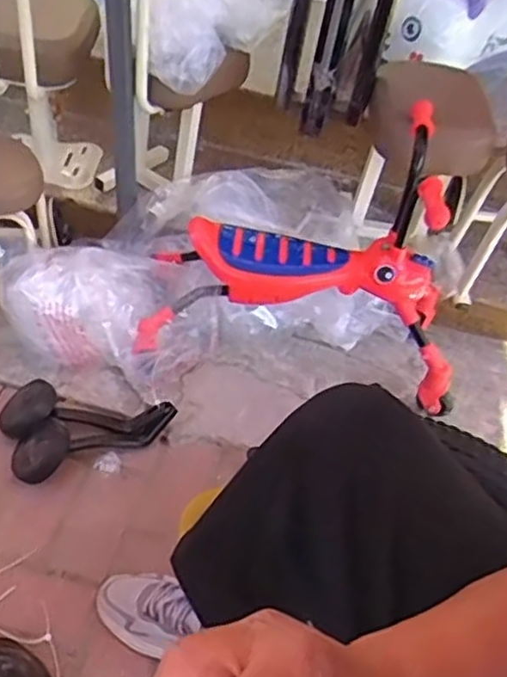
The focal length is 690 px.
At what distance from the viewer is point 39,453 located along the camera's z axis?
1019 millimetres

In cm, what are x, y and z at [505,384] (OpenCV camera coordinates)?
(47.4, 9.0, 134.5)

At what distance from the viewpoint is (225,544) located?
0.765 metres

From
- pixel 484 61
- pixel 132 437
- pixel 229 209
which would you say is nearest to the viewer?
pixel 132 437

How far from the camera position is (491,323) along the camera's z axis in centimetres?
139.3

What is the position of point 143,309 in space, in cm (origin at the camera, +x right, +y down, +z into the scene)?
(-18.8, -4.8, 115.2)

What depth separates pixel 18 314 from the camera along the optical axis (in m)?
1.118

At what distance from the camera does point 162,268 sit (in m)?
1.184

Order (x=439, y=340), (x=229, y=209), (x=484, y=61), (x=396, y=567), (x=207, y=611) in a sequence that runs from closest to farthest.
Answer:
1. (x=396, y=567)
2. (x=207, y=611)
3. (x=229, y=209)
4. (x=439, y=340)
5. (x=484, y=61)

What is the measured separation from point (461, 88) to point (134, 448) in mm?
949

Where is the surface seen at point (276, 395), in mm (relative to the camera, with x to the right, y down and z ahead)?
(39, 104, 1234)

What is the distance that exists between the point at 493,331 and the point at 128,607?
903 mm

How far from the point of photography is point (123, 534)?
1.025 meters

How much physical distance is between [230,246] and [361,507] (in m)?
0.677

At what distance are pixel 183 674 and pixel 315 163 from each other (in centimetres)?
137.9

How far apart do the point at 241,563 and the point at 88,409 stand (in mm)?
525

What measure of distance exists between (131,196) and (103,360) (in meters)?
0.345

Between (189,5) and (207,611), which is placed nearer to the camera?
(207,611)

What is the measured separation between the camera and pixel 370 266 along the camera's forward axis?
46.04 inches

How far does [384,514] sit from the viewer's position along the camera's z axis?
0.567 metres

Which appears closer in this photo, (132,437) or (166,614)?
(166,614)

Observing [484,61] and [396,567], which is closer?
[396,567]

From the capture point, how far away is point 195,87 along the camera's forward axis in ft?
3.822
